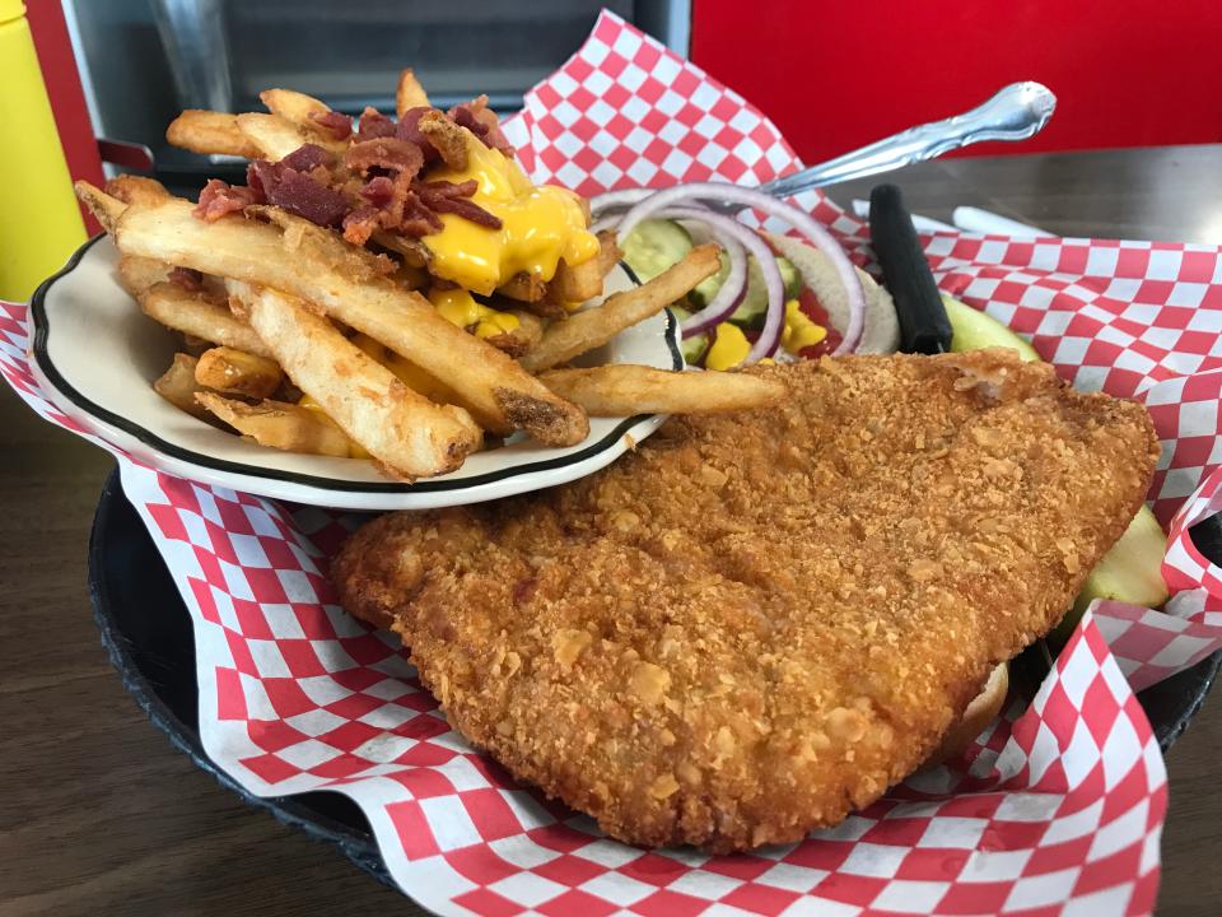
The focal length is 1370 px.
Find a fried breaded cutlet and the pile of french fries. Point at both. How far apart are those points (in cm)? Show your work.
Fried breaded cutlet: pixel (760, 592), depth ≈ 32.3 cm
Pile of french fries: pixel (362, 315), depth ≈ 33.1 cm
Difference across the image ≈ 11.6 cm
Depth difference = 33.1 − 32.3 = 0.8 cm
Total distance = √(difference across the image² + depth difference²) = √(11.6² + 0.8²) = 11.6 cm
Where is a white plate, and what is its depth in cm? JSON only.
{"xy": [183, 446], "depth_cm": 32.1}
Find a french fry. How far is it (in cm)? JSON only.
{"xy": [355, 306], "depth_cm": 33.1}
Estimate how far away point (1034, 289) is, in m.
0.489
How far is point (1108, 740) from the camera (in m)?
0.284
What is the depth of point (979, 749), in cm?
33.4
